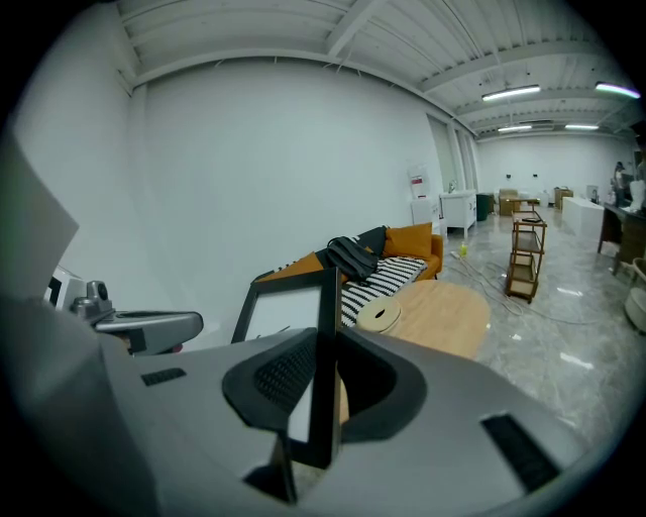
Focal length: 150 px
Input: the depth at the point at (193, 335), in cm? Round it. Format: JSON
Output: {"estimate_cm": 11}
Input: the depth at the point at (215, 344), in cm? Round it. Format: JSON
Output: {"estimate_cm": 103}
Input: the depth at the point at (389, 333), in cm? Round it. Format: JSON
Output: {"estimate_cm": 56}
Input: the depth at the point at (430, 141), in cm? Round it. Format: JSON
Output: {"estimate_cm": 204}
